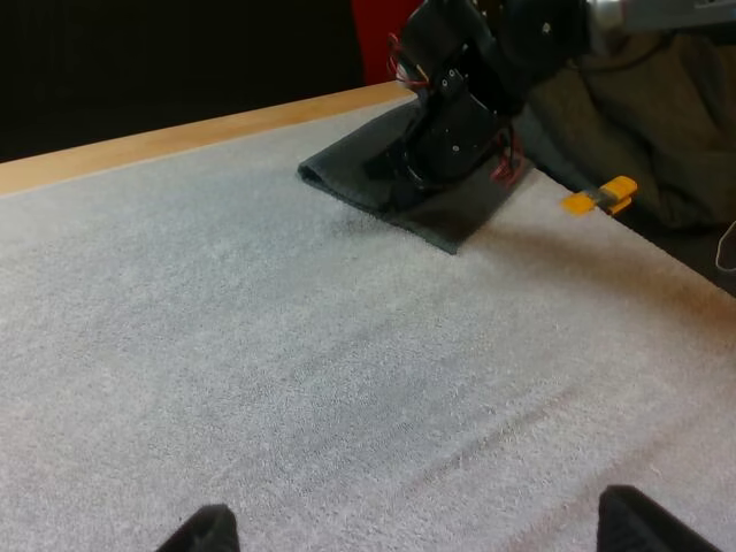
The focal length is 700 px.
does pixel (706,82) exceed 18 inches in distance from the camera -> Yes
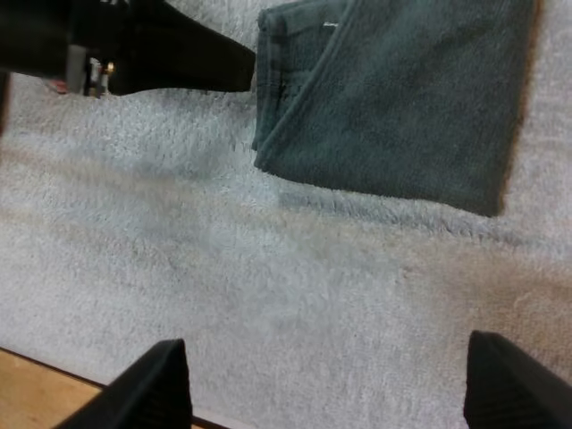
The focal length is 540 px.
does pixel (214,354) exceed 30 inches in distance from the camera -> No
